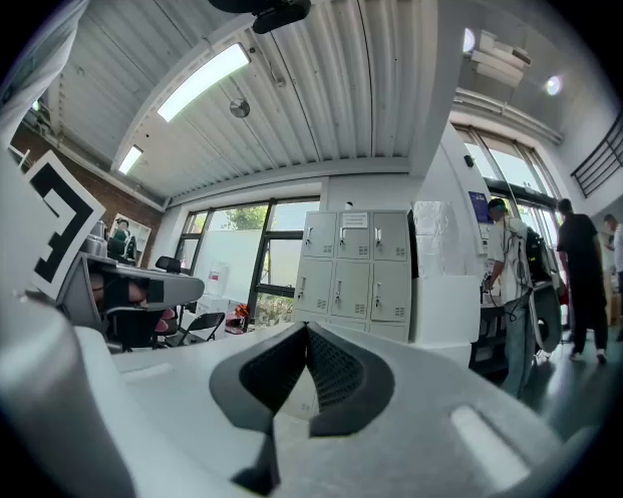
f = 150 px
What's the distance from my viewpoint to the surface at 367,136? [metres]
1.514 m
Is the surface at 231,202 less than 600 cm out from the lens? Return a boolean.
true
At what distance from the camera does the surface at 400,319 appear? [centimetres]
93.6 cm
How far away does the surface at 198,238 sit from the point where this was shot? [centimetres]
288.3 cm
